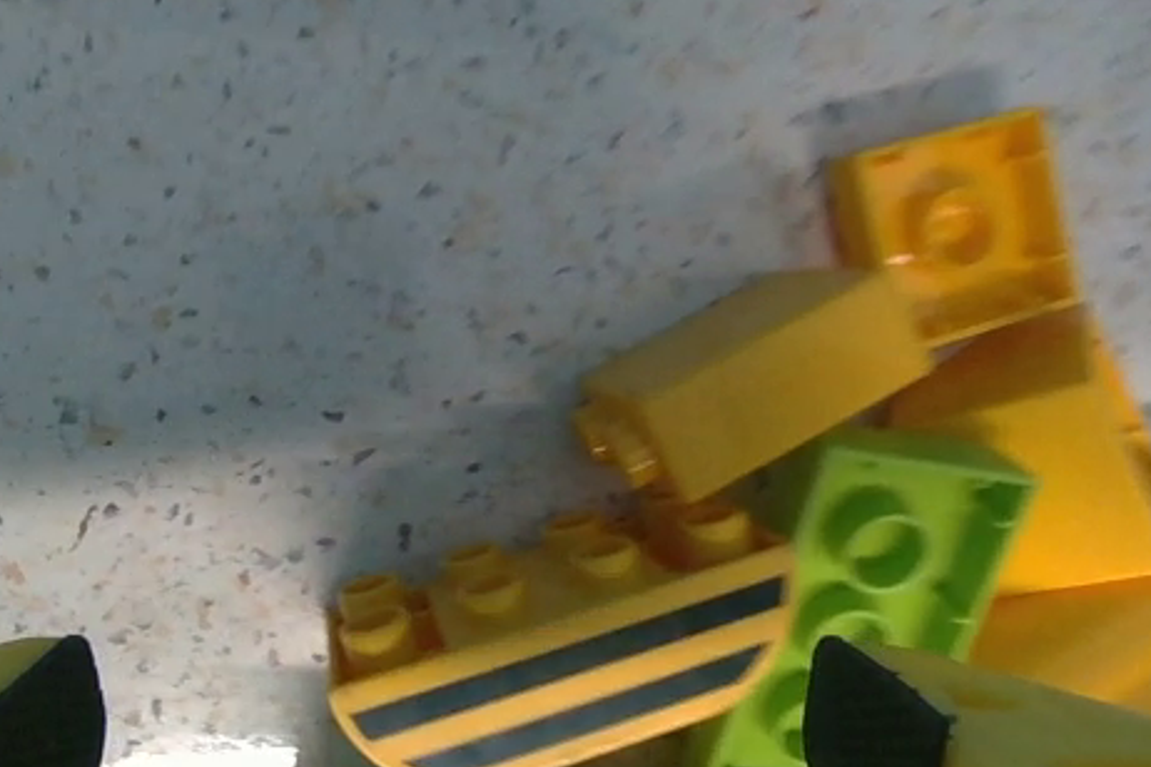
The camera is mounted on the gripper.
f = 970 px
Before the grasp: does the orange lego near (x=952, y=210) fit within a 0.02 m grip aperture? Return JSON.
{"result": false}
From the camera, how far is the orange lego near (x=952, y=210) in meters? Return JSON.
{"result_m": 0.148}
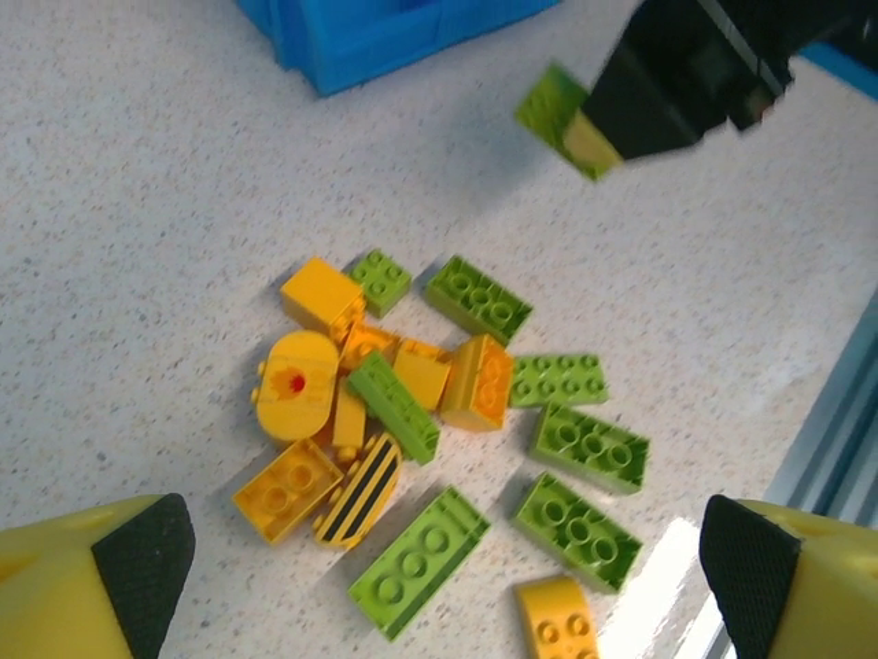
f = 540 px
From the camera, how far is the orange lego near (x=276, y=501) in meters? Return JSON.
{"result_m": 0.270}
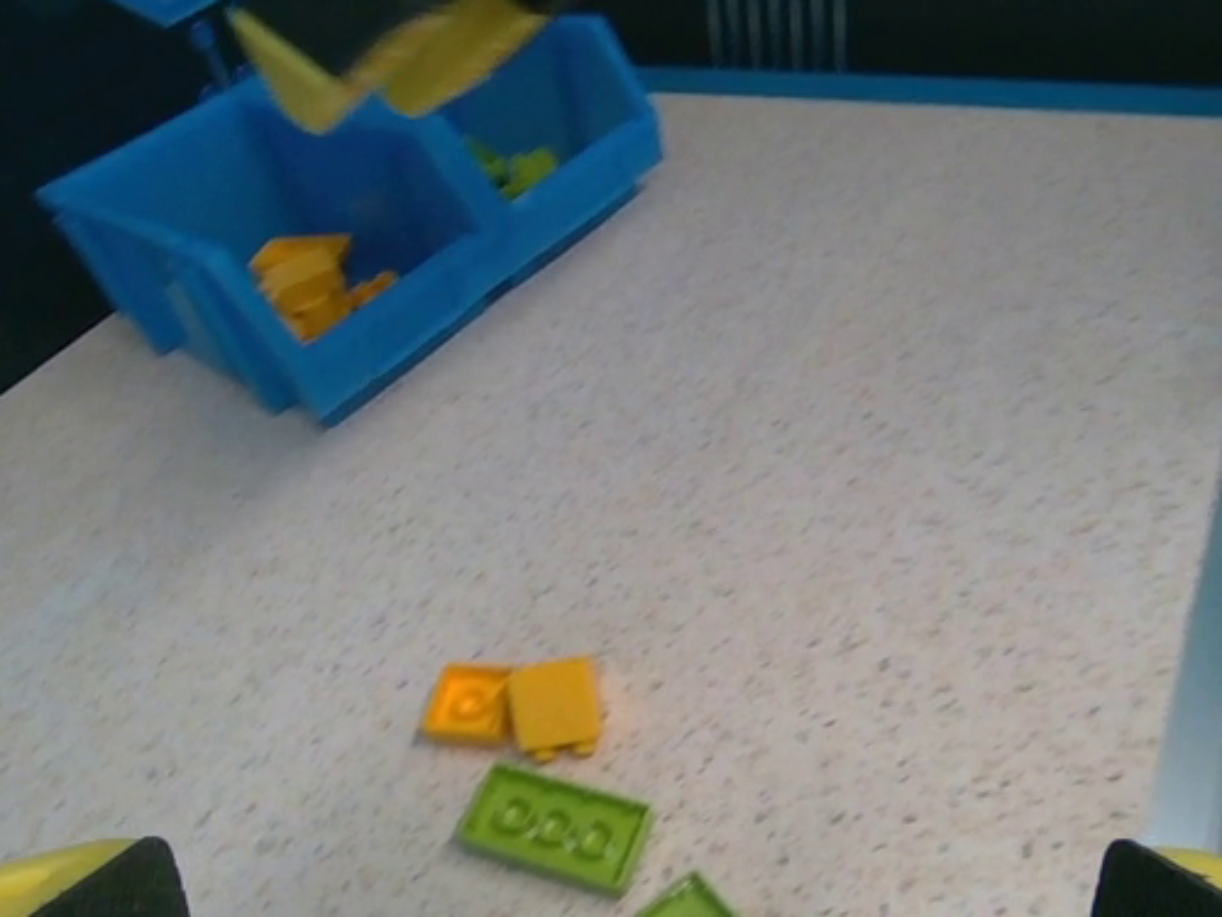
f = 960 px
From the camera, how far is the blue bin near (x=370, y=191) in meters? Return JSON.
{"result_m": 0.604}
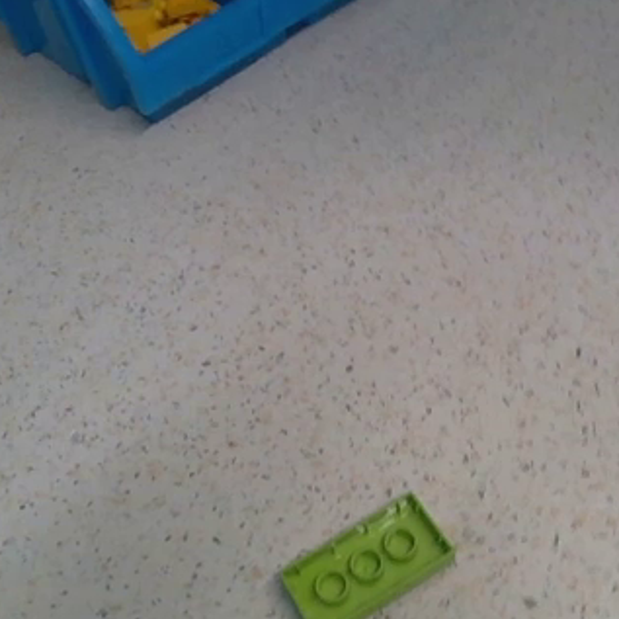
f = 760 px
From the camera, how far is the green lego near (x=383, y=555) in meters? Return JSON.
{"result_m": 0.306}
